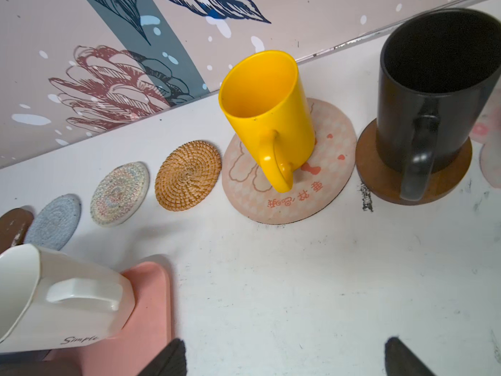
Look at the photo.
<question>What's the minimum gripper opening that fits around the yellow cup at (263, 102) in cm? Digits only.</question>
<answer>7.1</answer>
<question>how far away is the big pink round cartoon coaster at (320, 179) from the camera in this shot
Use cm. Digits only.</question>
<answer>28.1</answer>
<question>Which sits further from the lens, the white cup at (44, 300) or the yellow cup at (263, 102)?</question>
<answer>yellow cup</answer>
